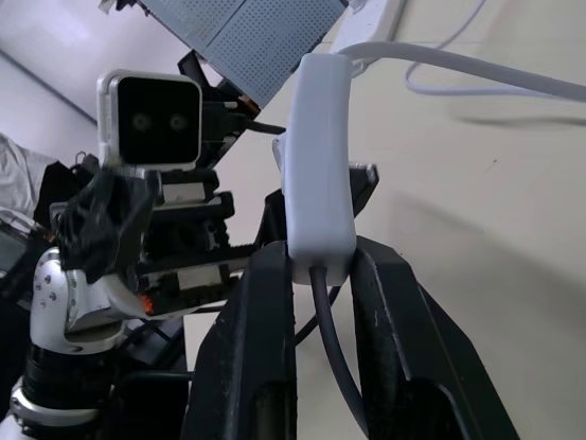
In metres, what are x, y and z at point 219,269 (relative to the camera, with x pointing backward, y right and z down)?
(-0.194, -0.034, 0.023)

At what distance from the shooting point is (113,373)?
11.91 inches

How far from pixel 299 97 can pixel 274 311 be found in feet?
0.19

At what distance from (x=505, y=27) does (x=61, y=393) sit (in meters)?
0.43

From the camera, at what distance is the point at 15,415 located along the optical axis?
28.2 cm

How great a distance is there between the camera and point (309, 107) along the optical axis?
10.1 centimetres

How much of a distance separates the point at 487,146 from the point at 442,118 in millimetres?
59

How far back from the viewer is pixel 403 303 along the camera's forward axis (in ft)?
0.23

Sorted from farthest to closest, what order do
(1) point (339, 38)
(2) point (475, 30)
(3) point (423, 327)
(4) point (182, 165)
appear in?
(1) point (339, 38)
(2) point (475, 30)
(4) point (182, 165)
(3) point (423, 327)

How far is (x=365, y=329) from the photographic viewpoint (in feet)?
0.26

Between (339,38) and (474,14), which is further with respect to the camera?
(339,38)

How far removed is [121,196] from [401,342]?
0.12 meters

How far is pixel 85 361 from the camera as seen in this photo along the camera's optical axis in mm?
281

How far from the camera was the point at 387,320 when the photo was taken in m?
0.07

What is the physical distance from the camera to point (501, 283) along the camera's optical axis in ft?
0.70

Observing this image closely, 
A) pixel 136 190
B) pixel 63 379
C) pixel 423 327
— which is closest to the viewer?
pixel 423 327

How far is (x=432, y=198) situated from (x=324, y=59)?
195 mm

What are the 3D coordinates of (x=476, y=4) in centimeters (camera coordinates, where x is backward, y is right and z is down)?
(-38.3, 16.8, -19.7)

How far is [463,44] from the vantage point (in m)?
0.36

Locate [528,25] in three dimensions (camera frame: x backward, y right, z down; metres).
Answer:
(-0.317, 0.178, -0.147)

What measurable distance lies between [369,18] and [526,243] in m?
0.40

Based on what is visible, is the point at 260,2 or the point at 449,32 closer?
the point at 449,32

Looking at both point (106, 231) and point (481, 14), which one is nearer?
point (106, 231)
